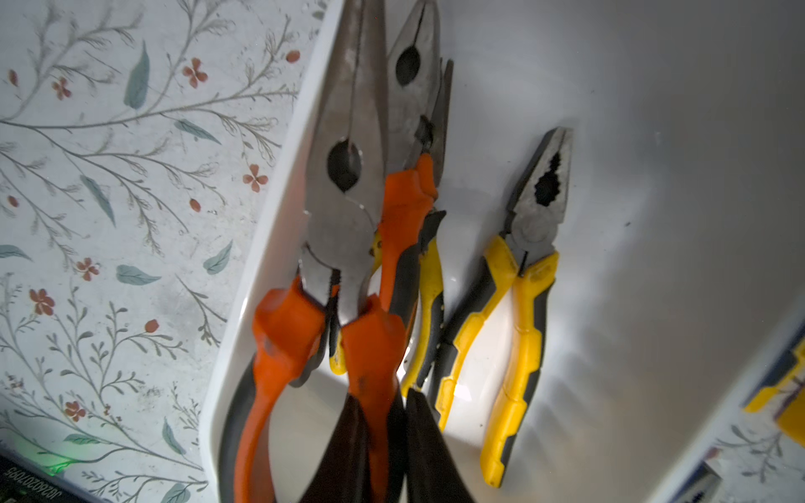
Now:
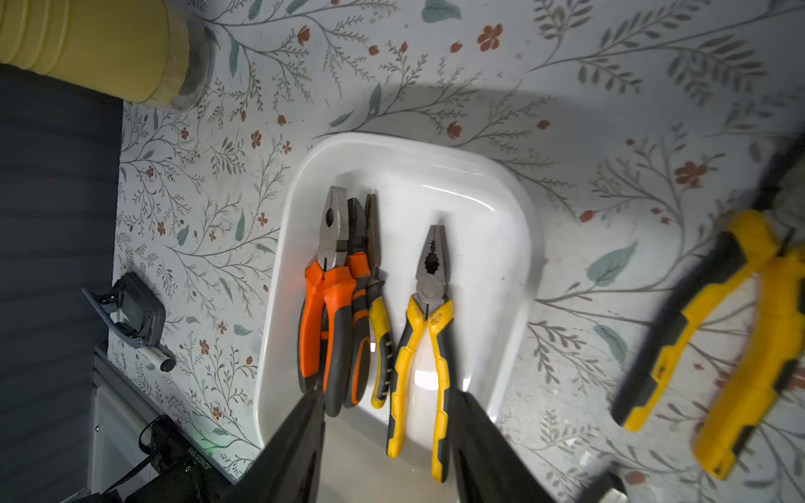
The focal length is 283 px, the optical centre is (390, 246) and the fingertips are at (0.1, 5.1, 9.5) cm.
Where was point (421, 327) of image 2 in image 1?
[510, 284]
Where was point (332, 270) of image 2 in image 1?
[397, 177]
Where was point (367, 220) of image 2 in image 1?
[445, 94]
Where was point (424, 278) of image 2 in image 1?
[529, 211]
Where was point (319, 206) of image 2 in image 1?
[383, 39]
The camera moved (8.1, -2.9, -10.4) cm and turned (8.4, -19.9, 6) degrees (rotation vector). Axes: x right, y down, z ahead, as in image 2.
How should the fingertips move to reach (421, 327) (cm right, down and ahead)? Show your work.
Match in image 1: (510, 284)
Lens distortion: small
Corrected for the turn = (510, 284) rotated by (-8.4, 19.9, -6) degrees = (667, 321)
Shift in x = 667 − 421 = 246 px
Pixels from centre = 667 − 390 = 277 px
Depth = (focal length × move right − pixels from centre × move ahead) / shift = (283 × 8.1 − 277 × (-10.4)) / 246 = (2292.3 − (-2880.8)) / 246 = 5173.1 / 246 = 21.0 cm
Right of the camera ≈ 2.3 cm
Down from the camera ≈ 5.6 cm
Offset = (right, down, depth) − fingertips = (2.3, 5.6, 21.0) − (0.1, 5.1, 9.5) = (2.2, 0.5, 11.5) cm
If I closed now, would that point be between the fingertips? no
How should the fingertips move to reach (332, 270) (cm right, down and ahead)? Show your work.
Match in image 1: (397, 177)
Lens distortion: small
Corrected for the turn = (397, 177) rotated by (-8.4, 19.9, -6) degrees = (493, 211)
Shift in x = 493 − 332 = 161 px
Pixels from centre = 493 − 390 = 103 px
Depth = (focal length × move right − pixels from centre × move ahead) / shift = (283 × 8.1 − 103 × (-10.4)) / 161 = (2292.3 − (-1071.2)) / 161 = 3363.5 / 161 = 20.9 cm
Right of the camera = (x − centre x) × depth / focal length = (332 − 390) × 20.9 / 283 = -4.3 cm
Down from the camera = (y − centre y) × depth / focal length = (270 − 246) × 20.9 / 283 = 1.8 cm
Offset = (right, down, depth) − fingertips = (-4.3, 1.8, 20.9) − (0.1, 5.1, 9.5) = (-4.4, -3.3, 11.4) cm
If I closed now, would that point be between the fingertips? no
